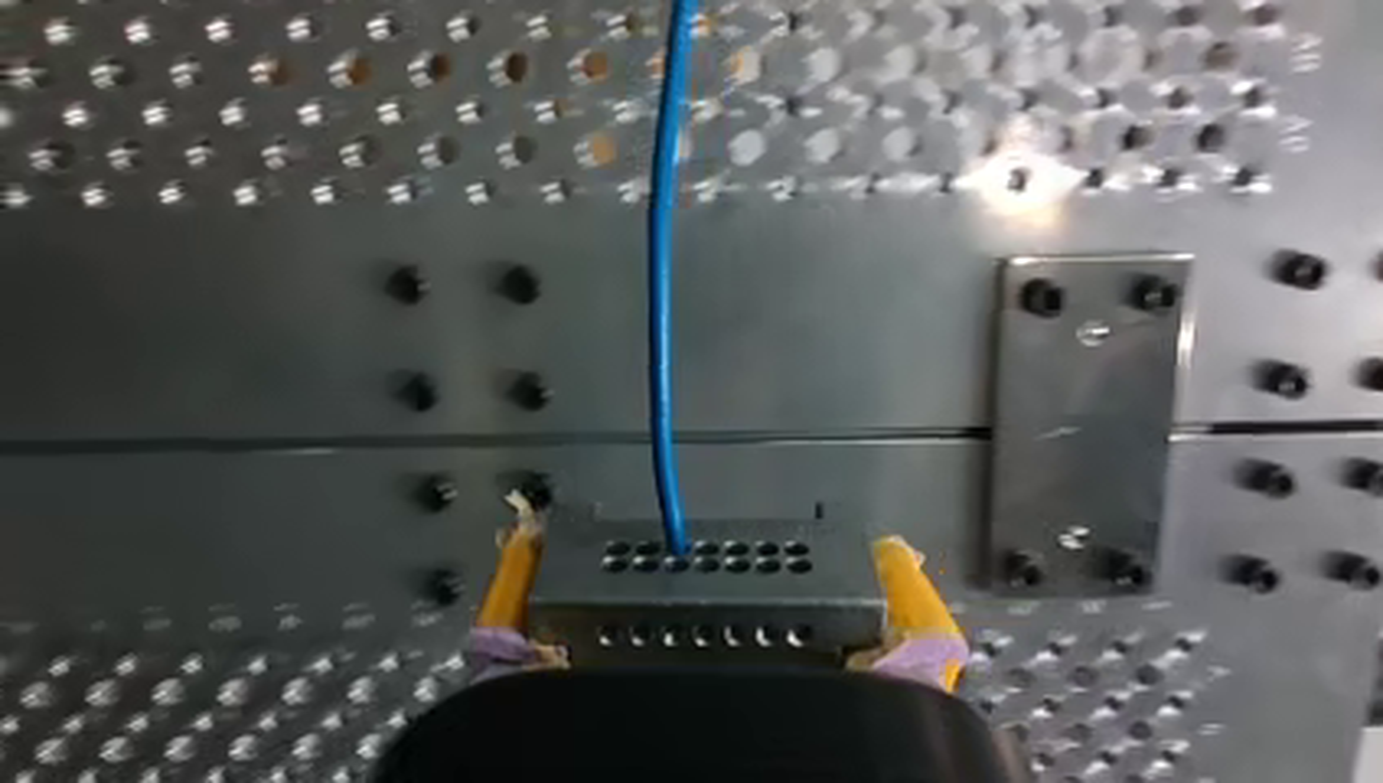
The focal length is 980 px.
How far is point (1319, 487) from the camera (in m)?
0.285
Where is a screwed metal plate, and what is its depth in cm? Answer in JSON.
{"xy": [1087, 415], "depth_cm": 27.4}
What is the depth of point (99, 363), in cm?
27.0
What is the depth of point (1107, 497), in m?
0.281
